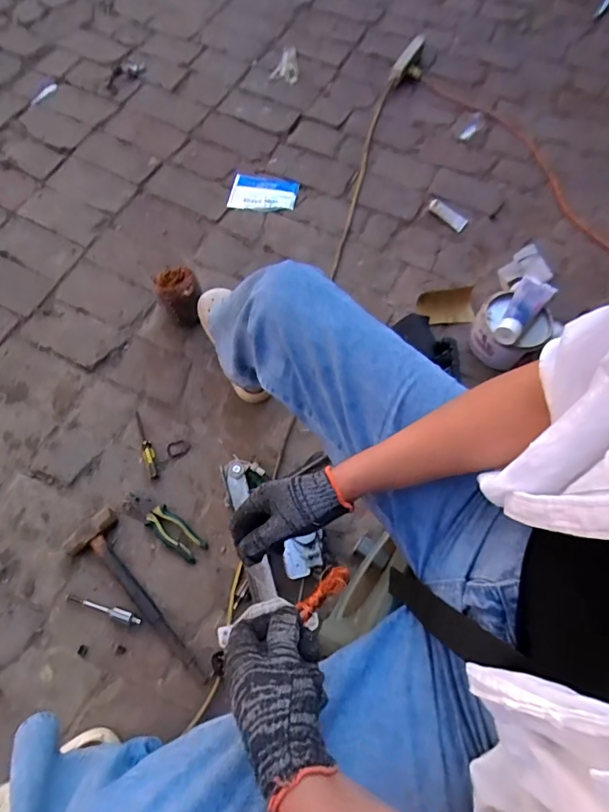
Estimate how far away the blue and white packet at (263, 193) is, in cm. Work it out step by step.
Edges: (230, 191), (297, 197)
True span across the view ≈ 17.7 cm
Span in the image = √((297 - 230)² + (197 - 191)²) = 67 px
Focal length ≈ 470 px
Distance = focal length × true span / span in the image = 470 × 17.7 / 67 = 124.2 cm
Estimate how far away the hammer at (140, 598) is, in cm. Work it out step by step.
Edges: (65, 541), (207, 679)
True span across the view ≈ 35.7 cm
Span in the image = √((207 - 65)² + (679 - 541)²) = 198 px
Distance = focal length × true span / span in the image = 470 × 35.7 / 198 = 84.7 cm
